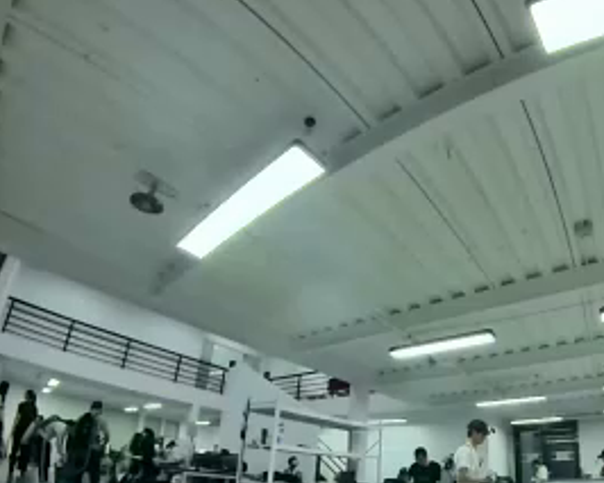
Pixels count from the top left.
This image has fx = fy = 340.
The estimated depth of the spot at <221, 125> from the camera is 1.89 meters.
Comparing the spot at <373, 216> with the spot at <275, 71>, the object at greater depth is the spot at <373, 216>.
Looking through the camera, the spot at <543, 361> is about 3.49 meters away.
